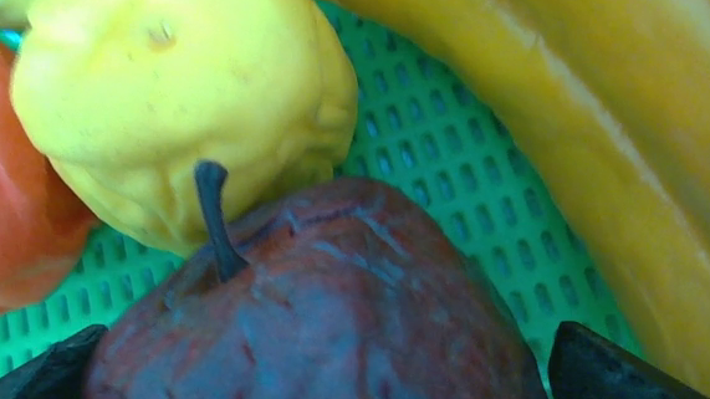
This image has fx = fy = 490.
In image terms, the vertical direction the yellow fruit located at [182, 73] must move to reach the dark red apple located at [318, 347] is down.
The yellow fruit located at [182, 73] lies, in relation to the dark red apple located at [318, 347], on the left side of it in the image.
